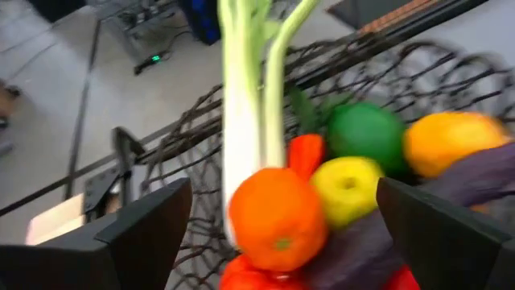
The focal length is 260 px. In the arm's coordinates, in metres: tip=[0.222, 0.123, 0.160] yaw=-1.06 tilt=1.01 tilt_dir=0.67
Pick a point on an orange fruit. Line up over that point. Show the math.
Orange fruit: at (277, 217)
Where the gripper would land: (301, 238)
Offset right in the picture ≈ -0.012 m
Offset up in the picture ≈ 0.010 m
Picture right, in the arm's axes = (cos(yaw), sin(yaw)) = (cos(-1.06), sin(-1.06)) = (0.489, -0.872)
Picture up, in the arm's axes = (-sin(yaw), cos(yaw)) = (0.872, 0.489)
Move = offset right × picture right + offset up × picture up = -0.012 × (0.489, -0.872) + 0.010 × (0.872, 0.489) = (0.003, 0.015) m
Target = tip + move = (0.222, 0.123) + (0.003, 0.015) = (0.225, 0.138) m
Length of the move = √(0.003² + 0.015²) = 0.015 m
Lined up to begin with (within 0.02 m)? 0.015 < 0.02, so yes
